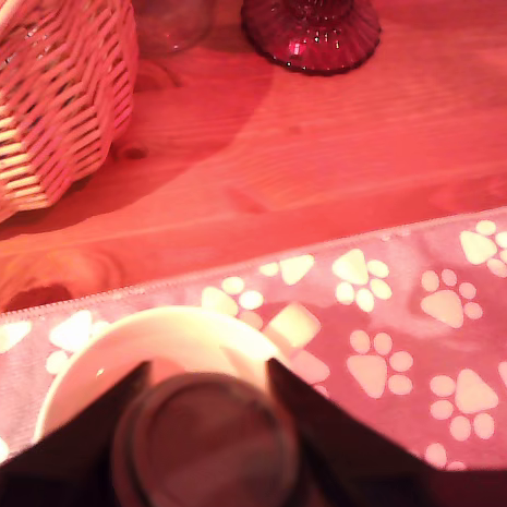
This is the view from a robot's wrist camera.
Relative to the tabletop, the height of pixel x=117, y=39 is 78 millimeters.
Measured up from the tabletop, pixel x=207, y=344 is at 70 millimeters.
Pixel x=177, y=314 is 80 millimeters above the tabletop.
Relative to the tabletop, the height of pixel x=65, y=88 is 81 millimeters.
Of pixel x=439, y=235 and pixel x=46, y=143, pixel x=439, y=235 is lower.
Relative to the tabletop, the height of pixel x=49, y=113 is 77 millimeters.
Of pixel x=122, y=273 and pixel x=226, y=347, pixel x=122, y=273 is lower.
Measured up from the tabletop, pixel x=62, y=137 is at 61 millimeters.
